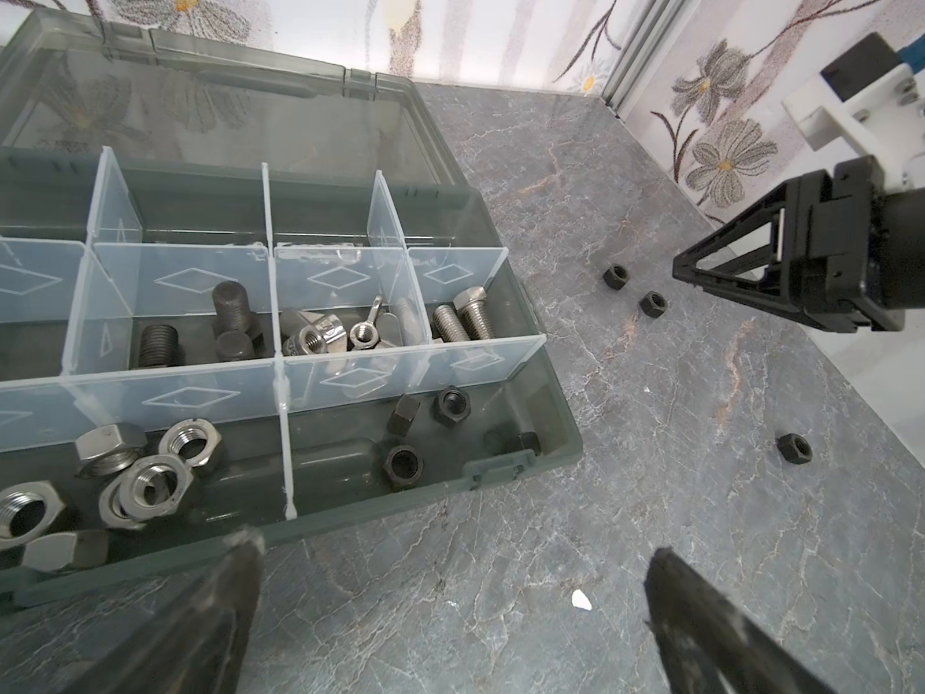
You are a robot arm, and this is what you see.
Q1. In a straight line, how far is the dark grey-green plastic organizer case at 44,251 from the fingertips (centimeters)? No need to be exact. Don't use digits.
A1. twenty-one centimetres

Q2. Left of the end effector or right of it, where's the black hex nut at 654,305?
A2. right

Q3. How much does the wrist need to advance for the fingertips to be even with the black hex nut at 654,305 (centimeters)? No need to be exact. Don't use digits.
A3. twenty-seven centimetres

